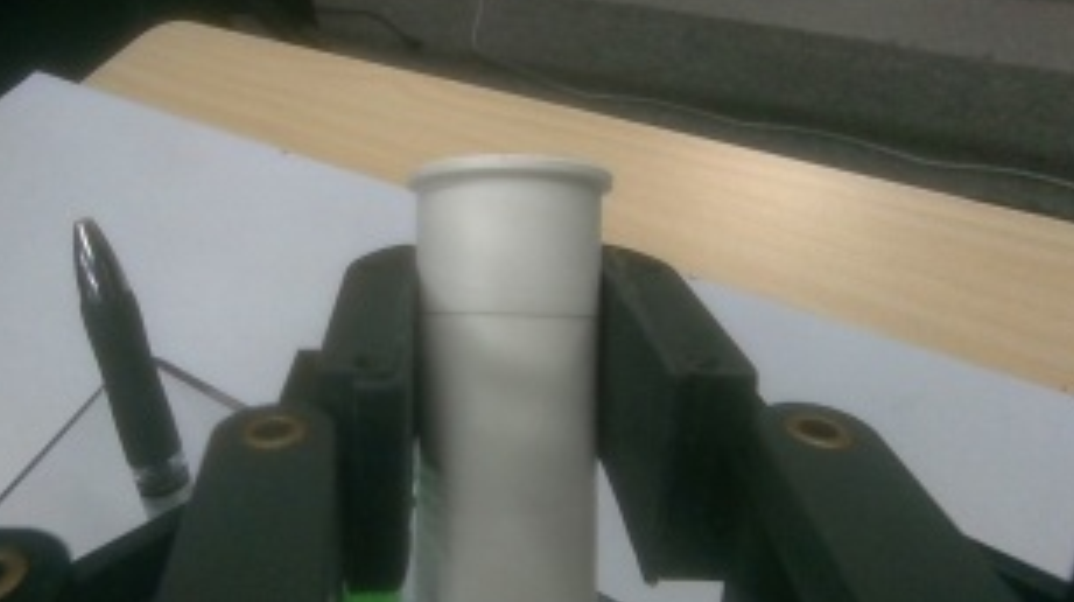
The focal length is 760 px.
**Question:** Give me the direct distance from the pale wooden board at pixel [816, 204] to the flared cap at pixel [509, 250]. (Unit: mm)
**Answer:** 297 millimetres

